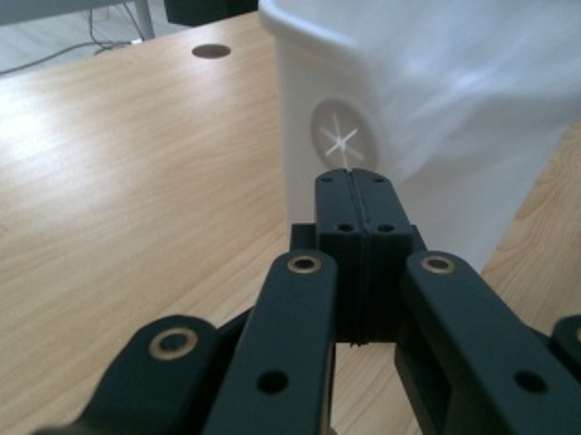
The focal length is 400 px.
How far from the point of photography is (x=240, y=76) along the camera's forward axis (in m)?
0.46

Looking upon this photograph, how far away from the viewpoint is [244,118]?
395 mm

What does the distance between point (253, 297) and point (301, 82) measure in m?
0.14

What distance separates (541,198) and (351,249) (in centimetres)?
29.5

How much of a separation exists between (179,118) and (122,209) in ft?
0.43

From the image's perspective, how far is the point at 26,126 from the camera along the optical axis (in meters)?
0.38

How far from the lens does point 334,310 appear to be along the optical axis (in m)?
0.07

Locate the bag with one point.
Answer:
(526, 78)

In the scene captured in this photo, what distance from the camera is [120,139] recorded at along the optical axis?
36.7cm

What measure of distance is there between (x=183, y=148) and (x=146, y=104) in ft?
0.31

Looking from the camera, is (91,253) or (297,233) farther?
(91,253)

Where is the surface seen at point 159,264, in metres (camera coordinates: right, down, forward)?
(-0.082, 0.030, 0.262)

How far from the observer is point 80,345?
22.2 cm

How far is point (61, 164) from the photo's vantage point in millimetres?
338

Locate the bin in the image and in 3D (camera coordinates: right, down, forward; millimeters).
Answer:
(321, 78), at (11, -48, 137)

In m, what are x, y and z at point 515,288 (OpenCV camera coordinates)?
(0.145, 0.046, 0.245)

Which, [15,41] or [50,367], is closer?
[50,367]

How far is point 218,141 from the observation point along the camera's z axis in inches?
14.40

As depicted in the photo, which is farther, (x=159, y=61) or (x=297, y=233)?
(x=159, y=61)
